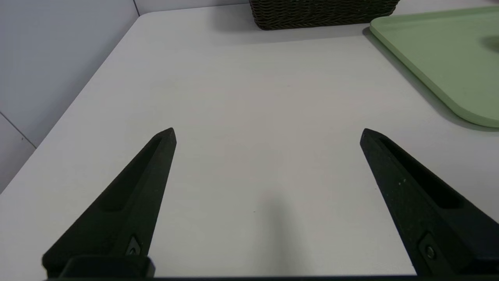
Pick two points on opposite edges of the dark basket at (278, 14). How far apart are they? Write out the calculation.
True size ≈ 23.0 cm
Edge pixels: (253, 15), (388, 15)
Size in the image = 388 − 253 = 135 px
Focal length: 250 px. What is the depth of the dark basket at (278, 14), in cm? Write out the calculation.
Depth = focal length × true size / size in the image = 250 × 23.0 / 135 = 42.6 cm
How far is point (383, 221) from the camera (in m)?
0.18
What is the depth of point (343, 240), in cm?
17.6
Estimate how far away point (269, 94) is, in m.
0.31
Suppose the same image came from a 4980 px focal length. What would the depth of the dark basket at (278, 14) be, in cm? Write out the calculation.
Depth = focal length × true size / size in the image = 4980 × 23.0 / 135 = 848.4 cm
